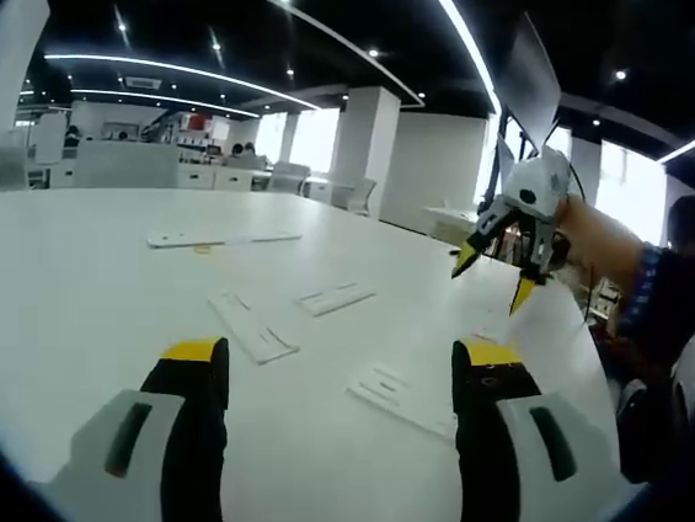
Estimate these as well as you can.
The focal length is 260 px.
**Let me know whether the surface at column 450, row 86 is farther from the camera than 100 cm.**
Yes.

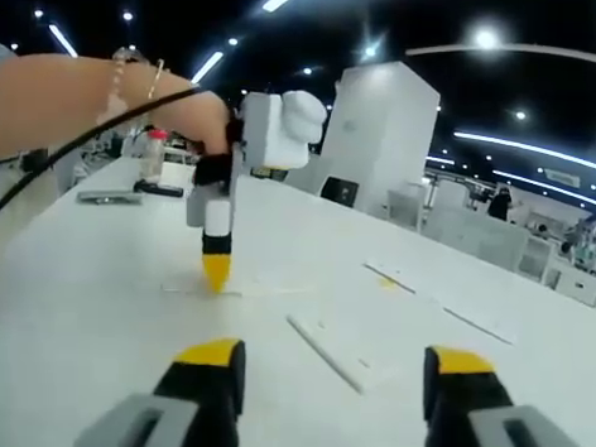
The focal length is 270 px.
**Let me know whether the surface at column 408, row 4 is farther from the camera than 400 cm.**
No.

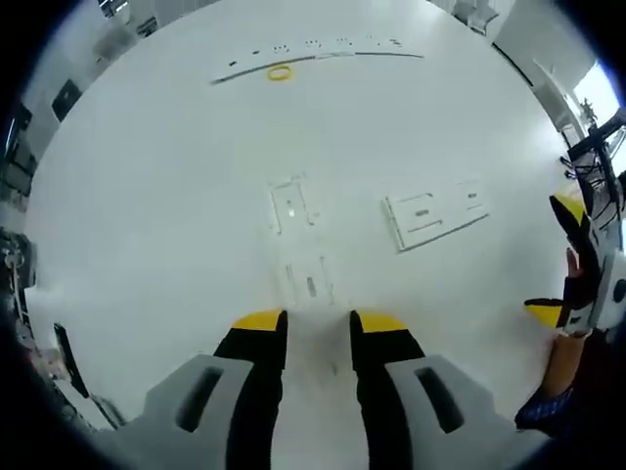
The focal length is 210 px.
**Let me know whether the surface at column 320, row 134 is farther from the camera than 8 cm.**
Yes.

